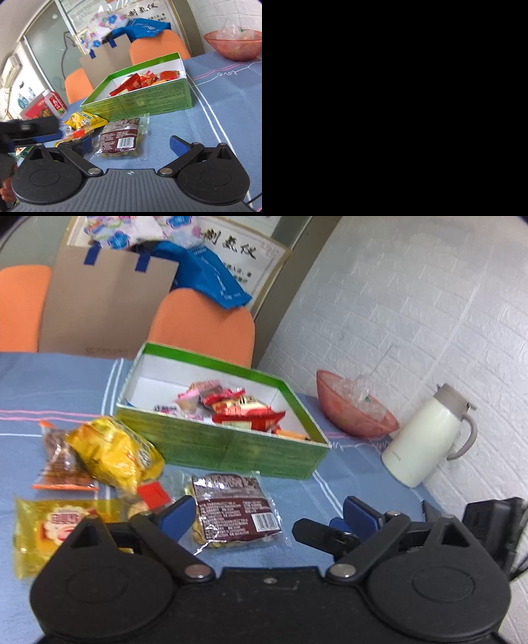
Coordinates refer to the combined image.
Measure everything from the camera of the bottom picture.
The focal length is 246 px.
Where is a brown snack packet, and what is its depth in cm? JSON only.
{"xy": [234, 506], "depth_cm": 22.6}
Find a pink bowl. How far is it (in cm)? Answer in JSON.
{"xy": [352, 410], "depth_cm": 49.6}
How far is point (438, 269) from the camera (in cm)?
47.9
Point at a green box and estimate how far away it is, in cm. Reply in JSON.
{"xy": [224, 446], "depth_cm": 26.7}
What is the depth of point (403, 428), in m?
0.52
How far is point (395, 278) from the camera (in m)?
0.61
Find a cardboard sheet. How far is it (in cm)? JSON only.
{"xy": [102, 304], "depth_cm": 50.8}
